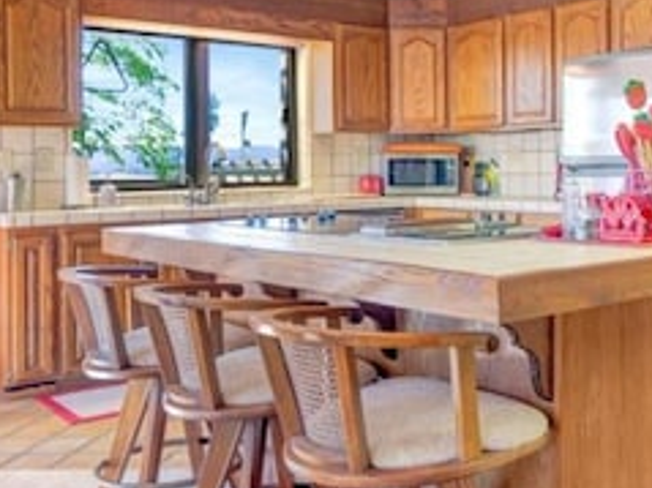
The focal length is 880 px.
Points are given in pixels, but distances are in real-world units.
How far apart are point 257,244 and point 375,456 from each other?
2.74ft

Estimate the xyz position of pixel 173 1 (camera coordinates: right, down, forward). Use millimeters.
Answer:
(-812, -1376, 5316)

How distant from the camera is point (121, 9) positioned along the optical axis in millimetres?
5163

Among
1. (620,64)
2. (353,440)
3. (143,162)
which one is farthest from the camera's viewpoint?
(143,162)

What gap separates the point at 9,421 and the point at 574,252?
3.18m

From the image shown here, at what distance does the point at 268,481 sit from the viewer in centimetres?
296

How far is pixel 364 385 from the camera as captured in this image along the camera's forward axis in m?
2.17

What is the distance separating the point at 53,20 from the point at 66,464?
2386 millimetres

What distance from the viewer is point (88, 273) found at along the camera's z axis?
2.80 meters

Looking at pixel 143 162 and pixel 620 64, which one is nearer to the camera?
pixel 620 64

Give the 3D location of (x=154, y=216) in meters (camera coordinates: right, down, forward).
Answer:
(-0.85, -0.15, 4.97)

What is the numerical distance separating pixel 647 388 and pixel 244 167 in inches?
167

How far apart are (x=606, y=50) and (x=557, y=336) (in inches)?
132

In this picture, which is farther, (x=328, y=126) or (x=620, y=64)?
(x=328, y=126)

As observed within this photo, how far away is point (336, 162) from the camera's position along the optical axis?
6.15m

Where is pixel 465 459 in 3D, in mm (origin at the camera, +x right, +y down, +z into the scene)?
(266, 407, 1659)

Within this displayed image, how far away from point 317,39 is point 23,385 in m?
2.66

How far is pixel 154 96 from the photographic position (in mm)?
5654

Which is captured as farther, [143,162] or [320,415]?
[143,162]

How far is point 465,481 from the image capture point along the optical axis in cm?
178

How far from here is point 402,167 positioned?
5.97 m

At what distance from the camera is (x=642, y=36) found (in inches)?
179

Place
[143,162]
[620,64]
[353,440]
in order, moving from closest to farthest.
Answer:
[353,440] < [620,64] < [143,162]
